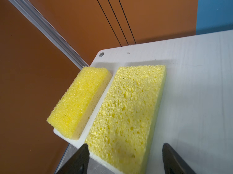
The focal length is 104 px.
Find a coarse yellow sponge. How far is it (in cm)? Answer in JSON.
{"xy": [125, 112], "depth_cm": 12.4}
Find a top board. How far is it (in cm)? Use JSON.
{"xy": [221, 96], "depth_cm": 10.5}
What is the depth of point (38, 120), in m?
0.52
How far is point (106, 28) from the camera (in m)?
0.41
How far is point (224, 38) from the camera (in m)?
0.14
